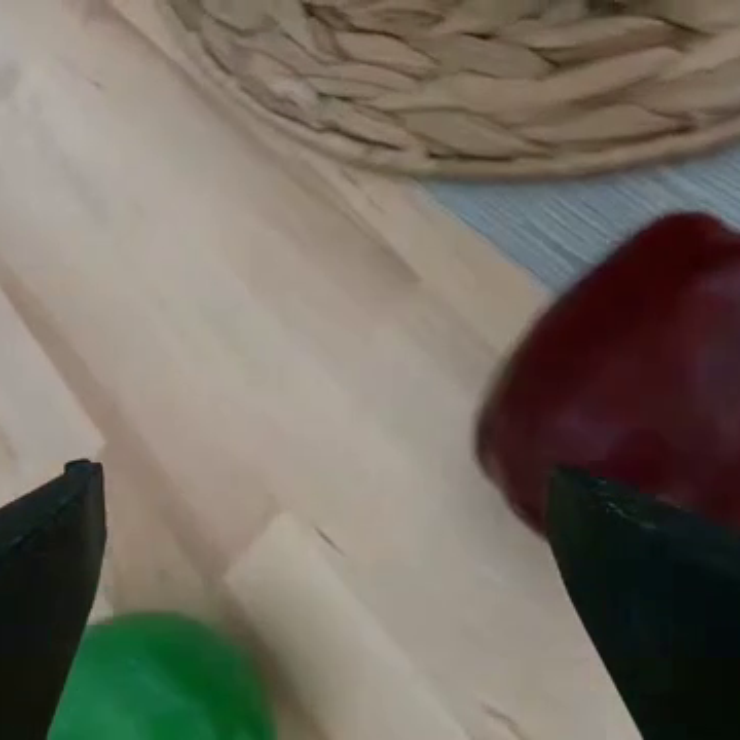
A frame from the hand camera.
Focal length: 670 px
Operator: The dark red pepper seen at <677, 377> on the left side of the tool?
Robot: no
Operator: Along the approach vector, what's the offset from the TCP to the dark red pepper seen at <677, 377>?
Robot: ~29 mm
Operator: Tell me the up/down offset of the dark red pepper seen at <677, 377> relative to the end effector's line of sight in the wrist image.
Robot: 9 mm up
